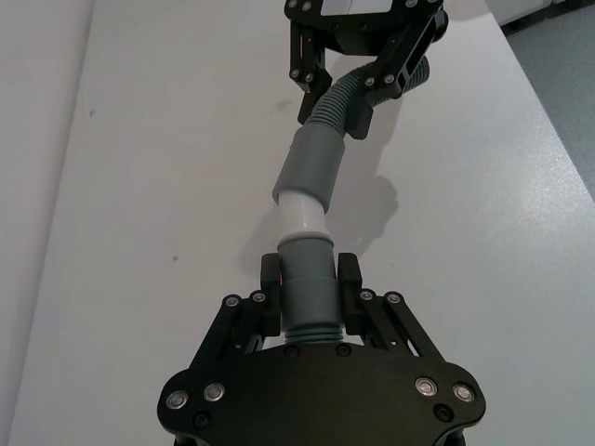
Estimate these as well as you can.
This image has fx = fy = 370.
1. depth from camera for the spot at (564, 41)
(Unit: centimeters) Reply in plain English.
Measured from the camera, the spot at (564, 41) is 112.1 cm away.
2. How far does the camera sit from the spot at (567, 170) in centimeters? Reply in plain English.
The camera is separated from the spot at (567, 170) by 25.6 cm.
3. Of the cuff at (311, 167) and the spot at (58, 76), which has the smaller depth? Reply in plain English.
Measured from the camera, the closer of the cuff at (311, 167) and the spot at (58, 76) is the cuff at (311, 167).
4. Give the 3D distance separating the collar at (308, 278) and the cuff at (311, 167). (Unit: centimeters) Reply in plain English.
Measured point to point, the collar at (308, 278) and the cuff at (311, 167) are 5.2 cm apart.
